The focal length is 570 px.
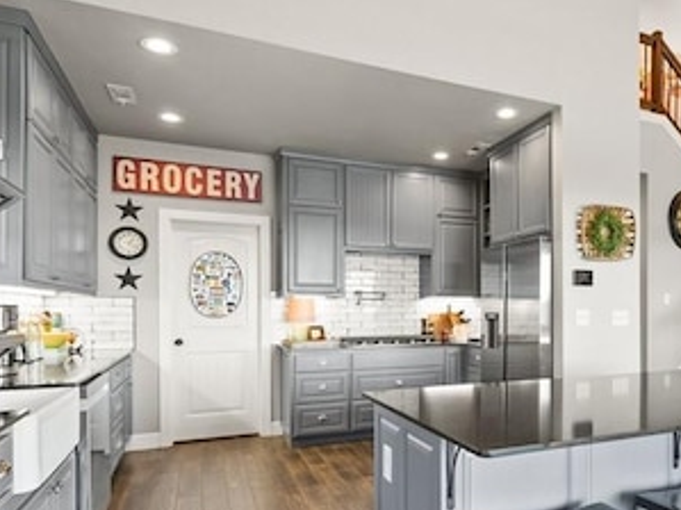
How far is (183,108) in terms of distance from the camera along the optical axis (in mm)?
4654

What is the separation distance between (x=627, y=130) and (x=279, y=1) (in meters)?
2.70

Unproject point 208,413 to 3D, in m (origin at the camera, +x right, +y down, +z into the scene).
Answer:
(-1.18, 1.51, 5.59)

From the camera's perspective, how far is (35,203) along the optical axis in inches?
135

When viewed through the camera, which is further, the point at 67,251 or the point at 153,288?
the point at 153,288

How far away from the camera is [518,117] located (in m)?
4.37

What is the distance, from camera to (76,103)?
15.0 feet

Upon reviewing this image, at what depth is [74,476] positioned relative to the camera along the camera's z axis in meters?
2.88

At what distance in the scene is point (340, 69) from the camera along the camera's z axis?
3.68 meters

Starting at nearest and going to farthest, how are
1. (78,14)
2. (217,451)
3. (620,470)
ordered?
(620,470), (78,14), (217,451)

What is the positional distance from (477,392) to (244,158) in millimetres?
4171

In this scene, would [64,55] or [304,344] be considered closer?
[64,55]

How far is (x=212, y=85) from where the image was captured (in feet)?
13.6

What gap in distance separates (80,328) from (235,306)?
4.17 feet

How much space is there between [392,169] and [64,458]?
4012mm

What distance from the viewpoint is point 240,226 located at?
5866mm

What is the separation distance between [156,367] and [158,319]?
1.40 ft

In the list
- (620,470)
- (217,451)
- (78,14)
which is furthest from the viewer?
(217,451)

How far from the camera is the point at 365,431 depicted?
209 inches

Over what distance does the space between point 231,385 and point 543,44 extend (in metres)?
4.03

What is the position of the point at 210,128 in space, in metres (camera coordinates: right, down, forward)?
(-0.98, -0.99, 5.13)

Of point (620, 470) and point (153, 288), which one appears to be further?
point (153, 288)

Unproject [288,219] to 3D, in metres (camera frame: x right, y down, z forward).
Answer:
(-0.41, -0.29, 5.50)
